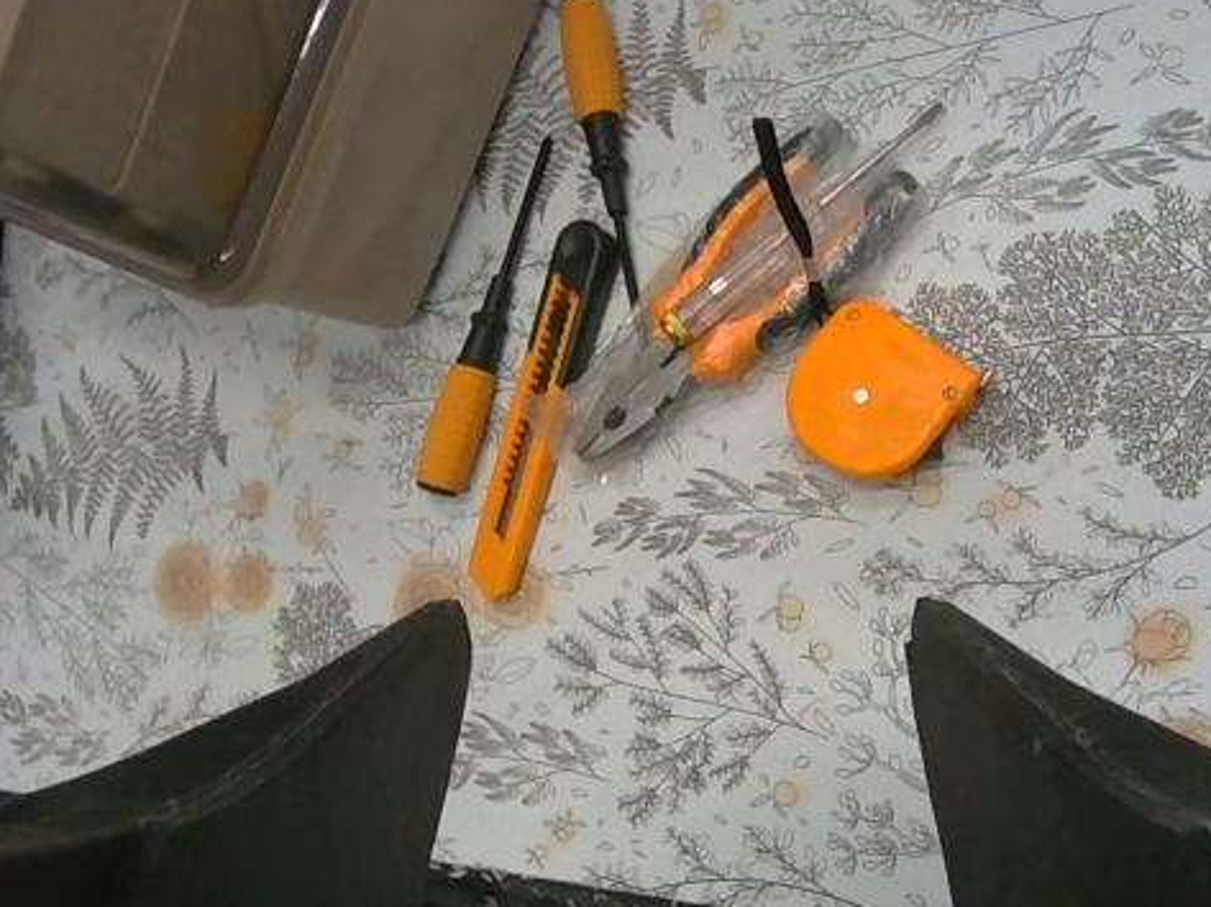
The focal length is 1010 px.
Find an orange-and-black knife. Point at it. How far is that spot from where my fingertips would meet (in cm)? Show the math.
Where the fingertips would meet: at (685, 623), depth ≈ 14.9 cm
Orange-and-black knife: at (577, 293), depth ≈ 40.9 cm
Forward = object depth − fingertip depth = 40.9 − 14.9 = 26.0 cm
Right of the fingertips ≈ -4.6 cm
Down from the fingertips ≈ -9.9 cm
Straight-line distance = √(forward² + right² + down²) = √(26.0² + (-4.6)² + (-9.9)²) = 28.2 cm
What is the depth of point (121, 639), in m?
0.50
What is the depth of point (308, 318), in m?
0.48
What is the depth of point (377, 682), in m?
0.11
